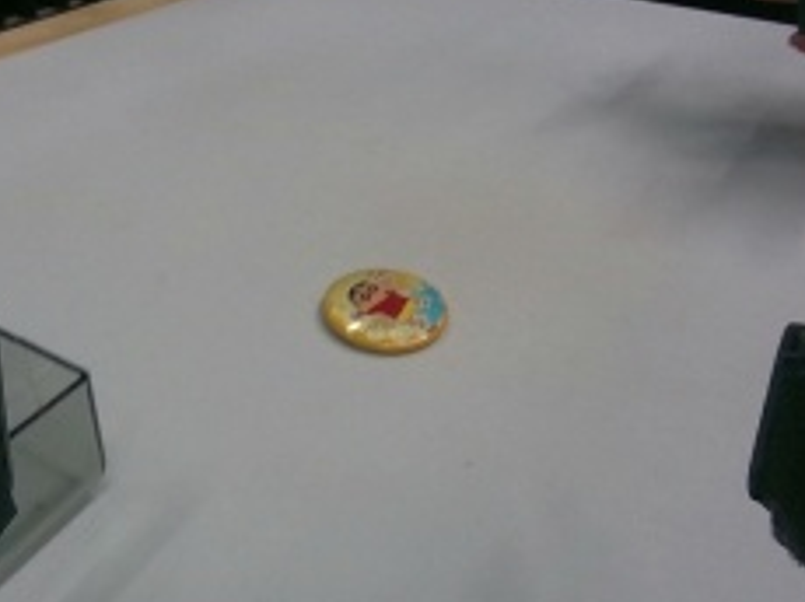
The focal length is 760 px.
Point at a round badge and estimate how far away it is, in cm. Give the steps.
Pixel: (383, 306)
Endpoints: (323, 311), (446, 311)
Size in pixels = 446 - 323 = 123 px
True size ≈ 4.3 cm
Distance = focal length × true size / size in pixels = 760 × 4.3 / 123 = 26.6 cm
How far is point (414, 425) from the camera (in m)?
0.23
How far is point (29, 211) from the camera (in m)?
0.33
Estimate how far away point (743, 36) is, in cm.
51.1
